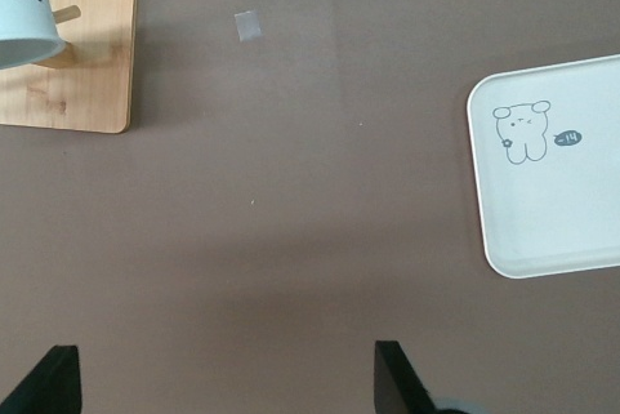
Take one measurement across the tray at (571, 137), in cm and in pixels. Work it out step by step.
True span ≈ 21.9 cm
Edge pixels: (566, 64), (592, 267)
Apparent span = √((592 - 566)² + (267 - 64)²) = 205 px
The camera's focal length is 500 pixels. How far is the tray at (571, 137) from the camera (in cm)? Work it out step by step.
Distance from the camera = focal length · true span / apparent span = 500 · 21.9 / 205 = 53.4 cm
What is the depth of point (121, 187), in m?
0.57
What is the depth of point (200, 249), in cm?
56.4
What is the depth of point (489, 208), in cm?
53.4
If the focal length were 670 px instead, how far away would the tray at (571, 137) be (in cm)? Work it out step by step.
Distance from the camera = focal length · true span / apparent span = 670 · 21.9 / 205 = 71.6 cm
